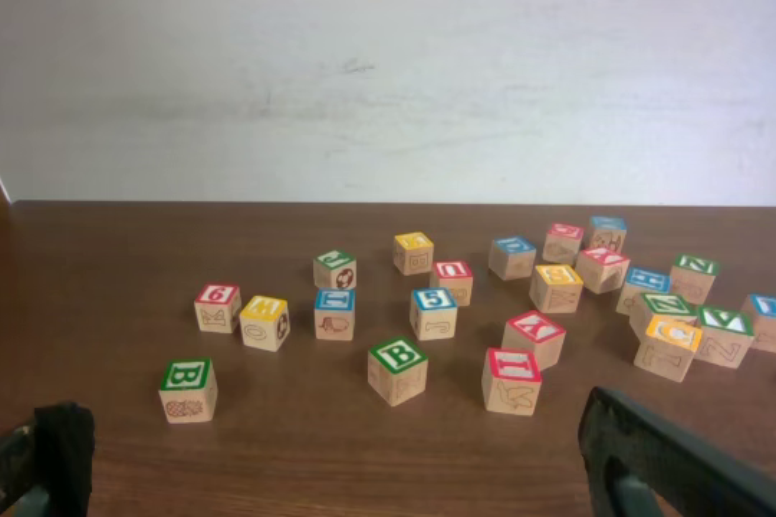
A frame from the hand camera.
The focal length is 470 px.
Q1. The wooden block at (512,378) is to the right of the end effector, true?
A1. Yep

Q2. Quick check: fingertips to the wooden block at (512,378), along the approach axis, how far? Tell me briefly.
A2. Close to 16.4 cm.

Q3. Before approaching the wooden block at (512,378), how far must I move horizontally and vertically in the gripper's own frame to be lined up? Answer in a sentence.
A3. Go 12.2 cm right and 12.7 cm down.

